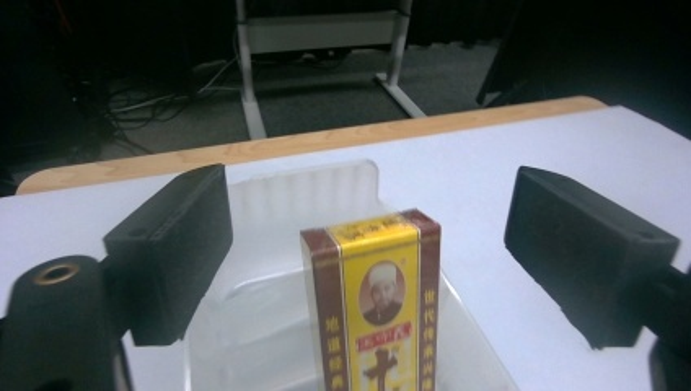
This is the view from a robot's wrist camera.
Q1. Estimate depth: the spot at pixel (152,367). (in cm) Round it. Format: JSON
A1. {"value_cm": 21}

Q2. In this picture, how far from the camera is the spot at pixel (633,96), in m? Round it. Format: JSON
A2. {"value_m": 1.01}

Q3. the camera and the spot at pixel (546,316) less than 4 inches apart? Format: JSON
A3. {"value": false}

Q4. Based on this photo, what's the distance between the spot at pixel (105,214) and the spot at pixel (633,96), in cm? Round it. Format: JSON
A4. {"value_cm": 130}

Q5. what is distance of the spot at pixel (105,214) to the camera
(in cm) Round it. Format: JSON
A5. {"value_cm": 30}

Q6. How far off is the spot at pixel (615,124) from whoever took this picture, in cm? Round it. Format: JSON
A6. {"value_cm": 50}

